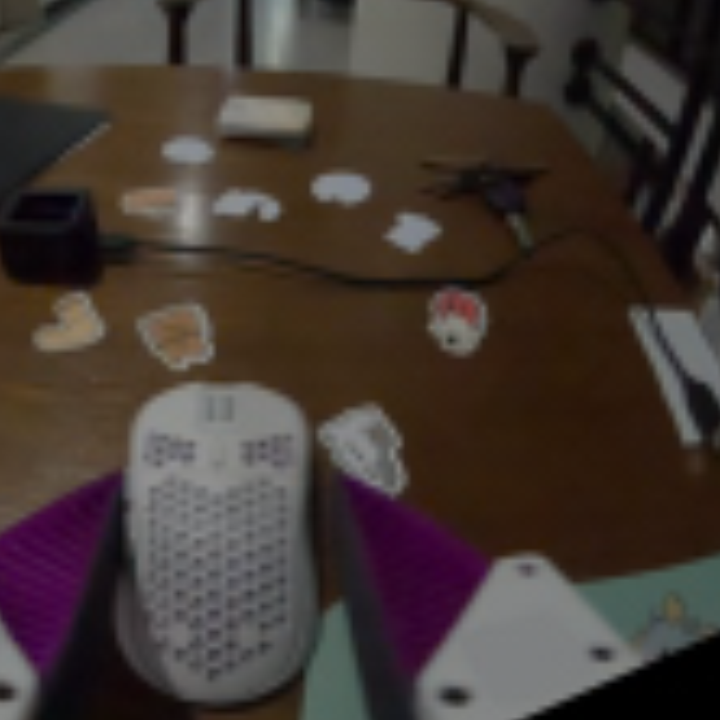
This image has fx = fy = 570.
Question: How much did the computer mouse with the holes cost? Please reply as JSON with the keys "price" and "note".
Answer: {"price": null, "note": "The photo can't show what the mouse cost."}

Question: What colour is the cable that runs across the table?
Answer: The cable is black.

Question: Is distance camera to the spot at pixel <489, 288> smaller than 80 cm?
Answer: Yes.

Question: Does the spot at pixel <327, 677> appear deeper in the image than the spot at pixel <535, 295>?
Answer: No.

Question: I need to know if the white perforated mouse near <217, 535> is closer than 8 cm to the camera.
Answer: No.

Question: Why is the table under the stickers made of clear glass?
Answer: It isn't glass; it's brown and looks wooden.

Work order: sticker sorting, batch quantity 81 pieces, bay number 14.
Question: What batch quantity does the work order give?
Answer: 81 pieces

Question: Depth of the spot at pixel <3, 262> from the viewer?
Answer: 25.6 cm.

